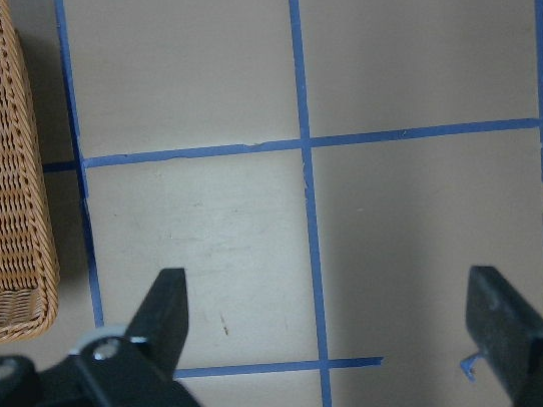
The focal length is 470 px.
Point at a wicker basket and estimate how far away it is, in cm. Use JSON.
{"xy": [11, 269], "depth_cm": 49.2}
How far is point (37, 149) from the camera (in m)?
0.456
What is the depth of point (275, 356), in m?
0.502
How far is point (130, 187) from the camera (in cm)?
49.1
